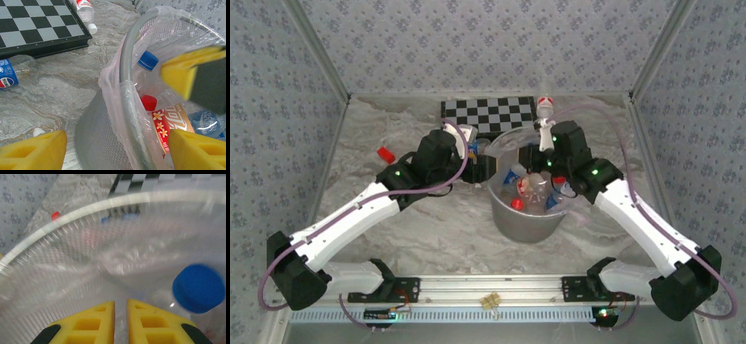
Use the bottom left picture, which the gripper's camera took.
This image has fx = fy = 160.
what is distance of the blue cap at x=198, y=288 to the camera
about 102 mm
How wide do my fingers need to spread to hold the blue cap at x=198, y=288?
about 33 mm
